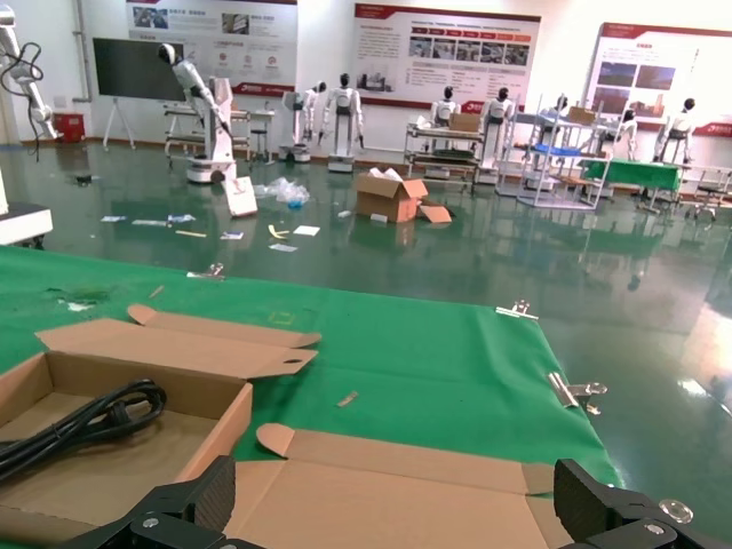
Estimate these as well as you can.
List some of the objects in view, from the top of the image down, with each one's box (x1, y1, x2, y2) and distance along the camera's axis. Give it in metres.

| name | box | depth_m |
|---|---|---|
| wall poster | [127, 0, 297, 97] | 6.619 |
| wall poster | [351, 3, 540, 112] | 6.539 |
| white humanoid robot | [0, 5, 58, 248] | 2.717 |
| wall poster | [586, 23, 732, 137] | 6.017 |
| black monitor screen | [94, 38, 185, 102] | 6.895 |
| black cable | [0, 42, 45, 162] | 2.719 |
| white humanoid robot | [158, 43, 257, 217] | 5.397 |
| white humanoid robot | [319, 73, 364, 173] | 6.492 |
| white humanoid robot | [279, 81, 327, 164] | 7.028 |
| white humanoid robot | [480, 87, 515, 169] | 6.412 |
| white humanoid robot | [653, 98, 695, 165] | 6.043 |
| metal frame cart | [404, 124, 484, 193] | 6.517 |
| green covered table | [581, 159, 681, 192] | 5.292 |
| cardboard box with trash | [356, 168, 451, 223] | 4.339 |
| green covered table | [0, 247, 620, 485] | 0.614 |
| open brown cardboard box | [0, 305, 320, 544] | 0.508 |
| metal clamp | [548, 372, 607, 415] | 0.589 |
| black cable | [0, 380, 167, 484] | 0.437 |
| open brown cardboard box | [225, 424, 572, 549] | 0.408 |

